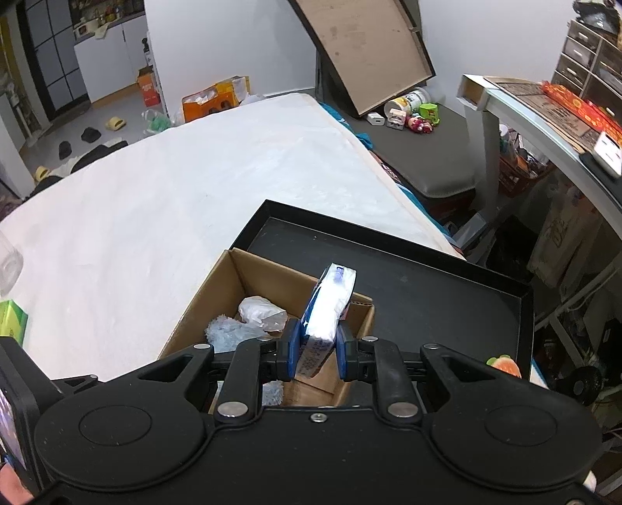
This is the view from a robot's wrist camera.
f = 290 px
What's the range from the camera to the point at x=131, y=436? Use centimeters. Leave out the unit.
4.0
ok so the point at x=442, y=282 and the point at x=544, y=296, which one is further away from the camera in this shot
point at x=544, y=296
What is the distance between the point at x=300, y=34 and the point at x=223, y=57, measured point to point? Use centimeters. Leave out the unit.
46.2
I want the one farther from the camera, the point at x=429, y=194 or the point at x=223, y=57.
point at x=223, y=57
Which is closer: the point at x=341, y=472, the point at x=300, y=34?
point at x=341, y=472
